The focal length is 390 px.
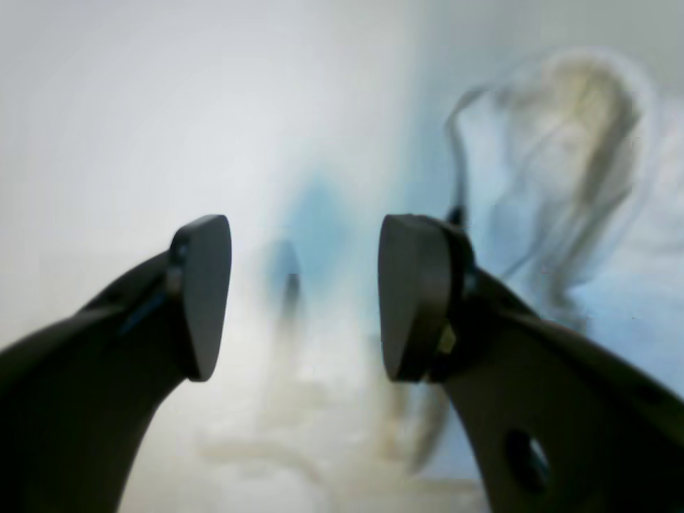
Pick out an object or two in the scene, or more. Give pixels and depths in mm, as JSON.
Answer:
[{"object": "pale table", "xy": [35, 143], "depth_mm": 191}, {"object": "shirt", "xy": [641, 235], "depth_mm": 198}]

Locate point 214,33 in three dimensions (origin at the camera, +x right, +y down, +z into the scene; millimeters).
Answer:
(-64, -112, 191)

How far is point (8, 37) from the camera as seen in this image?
0.188 m

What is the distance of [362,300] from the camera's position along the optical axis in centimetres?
19.7

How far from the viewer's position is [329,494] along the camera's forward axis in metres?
0.203

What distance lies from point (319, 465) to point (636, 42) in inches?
10.45

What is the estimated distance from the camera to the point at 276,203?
195mm

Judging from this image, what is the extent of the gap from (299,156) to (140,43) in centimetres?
9.9

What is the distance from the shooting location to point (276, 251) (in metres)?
0.196

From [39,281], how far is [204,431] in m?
0.119

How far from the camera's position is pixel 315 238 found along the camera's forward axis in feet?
0.643

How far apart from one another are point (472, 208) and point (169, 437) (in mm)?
199

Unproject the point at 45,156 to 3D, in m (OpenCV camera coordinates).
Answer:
(-0.154, -0.052, 0.191)

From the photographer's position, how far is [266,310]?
0.198 m

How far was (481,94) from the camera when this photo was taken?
195mm
